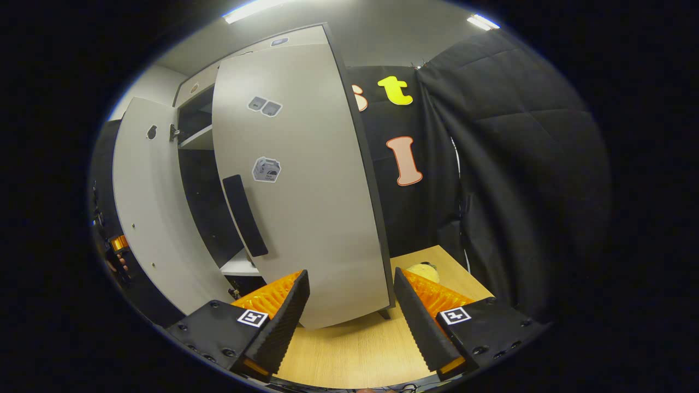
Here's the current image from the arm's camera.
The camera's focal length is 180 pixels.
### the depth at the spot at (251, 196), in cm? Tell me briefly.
The depth of the spot at (251, 196) is 27.1 cm.

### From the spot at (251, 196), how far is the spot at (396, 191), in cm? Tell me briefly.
Straight-line distance, the spot at (251, 196) to the spot at (396, 191): 77.2 cm.

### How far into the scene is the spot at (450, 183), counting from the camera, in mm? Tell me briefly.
The distance from the camera to the spot at (450, 183) is 868 mm.

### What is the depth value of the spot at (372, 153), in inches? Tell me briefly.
Seen from the camera, the spot at (372, 153) lies at a depth of 33.9 in.

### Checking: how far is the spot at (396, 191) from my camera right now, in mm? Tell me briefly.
In camera coordinates, the spot at (396, 191) has a depth of 915 mm.

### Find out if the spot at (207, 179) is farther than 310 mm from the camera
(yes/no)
yes

